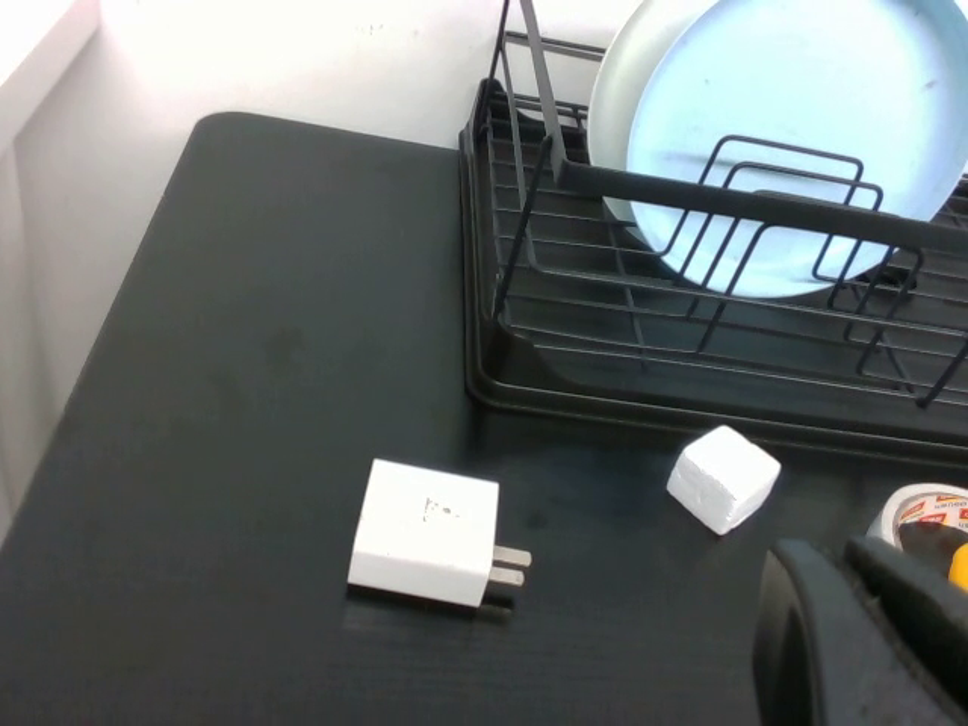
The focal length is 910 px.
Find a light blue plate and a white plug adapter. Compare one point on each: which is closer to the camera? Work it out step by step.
Light blue plate: at (862, 79), depth: about 46.7 cm
White plug adapter: at (428, 522), depth: about 34.7 cm
Compare the depths: 34.7 < 46.7
Closer: white plug adapter
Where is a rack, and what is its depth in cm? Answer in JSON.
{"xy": [586, 328], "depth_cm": 49.0}
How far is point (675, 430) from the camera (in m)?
0.46
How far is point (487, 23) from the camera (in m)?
0.63
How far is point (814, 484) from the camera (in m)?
0.46
